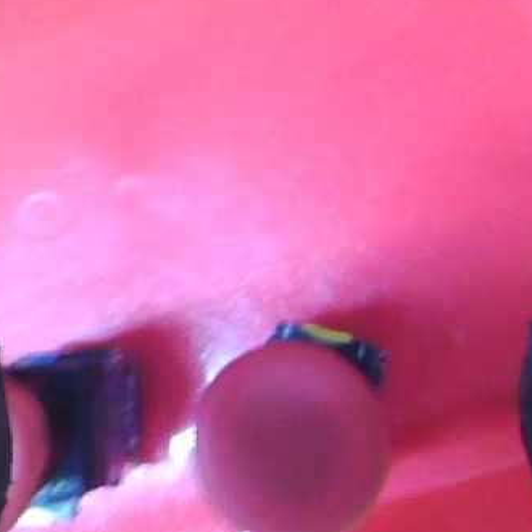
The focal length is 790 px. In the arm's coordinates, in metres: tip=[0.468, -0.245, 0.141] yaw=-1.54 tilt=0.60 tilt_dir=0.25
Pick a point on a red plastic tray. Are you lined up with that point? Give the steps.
Red plastic tray: pixel (408, 78)
Where the gripper would land if lowered vertically: (305, 386)
Error right in the picture ≈ 0.026 m
Error up in the picture ≈ 0.084 m
Picture right, in the arm's axes = (cos(yaw), sin(yaw)) = (cos(-1.54), sin(-1.54)) = (0.031, -1.000)
Picture up, in the arm's axes = (-sin(yaw), cos(yaw)) = (1.000, 0.031)
Move = error right × picture right + error up × picture up = 0.026 × (0.031, -1.000) + 0.084 × (1.000, 0.031) = (0.085, -0.023) m
Target = tip + move = (0.468, -0.245) + (0.085, -0.023) = (0.553, -0.268) m
Length of the move = √(0.085² + (-0.023)²) = 0.088 m
Lined up (within 0.02 m)? 0.088 ≥ 0.02, so no
